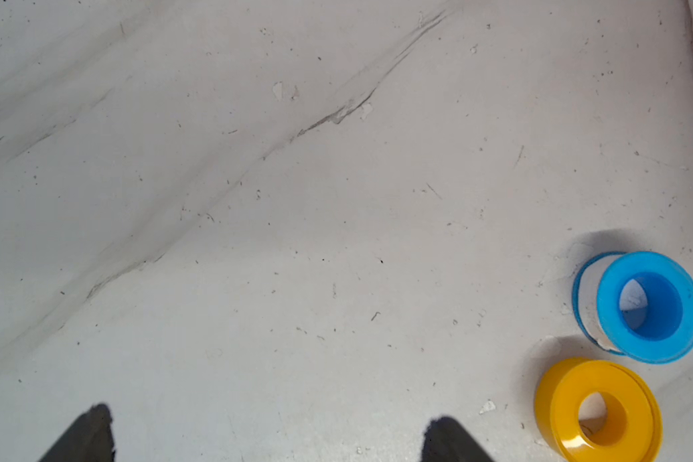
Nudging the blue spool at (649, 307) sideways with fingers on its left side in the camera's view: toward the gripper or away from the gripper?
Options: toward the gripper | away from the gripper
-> away from the gripper
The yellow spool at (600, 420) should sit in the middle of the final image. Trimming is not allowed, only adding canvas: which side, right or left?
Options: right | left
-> right
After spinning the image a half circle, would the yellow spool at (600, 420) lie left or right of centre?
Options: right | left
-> left
